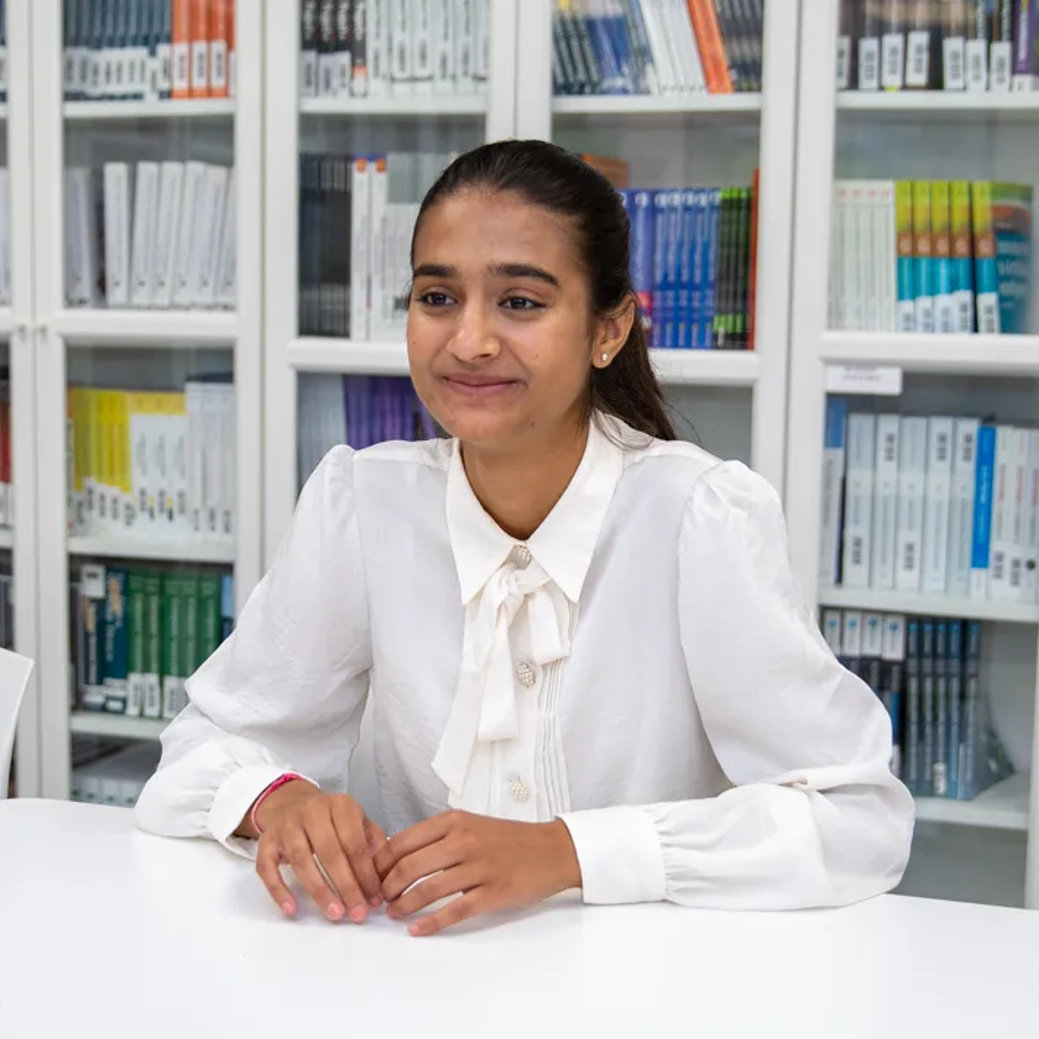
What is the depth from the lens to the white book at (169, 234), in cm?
263.5
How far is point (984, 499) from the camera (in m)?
2.307
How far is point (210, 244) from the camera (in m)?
2.590
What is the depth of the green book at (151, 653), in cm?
273.2
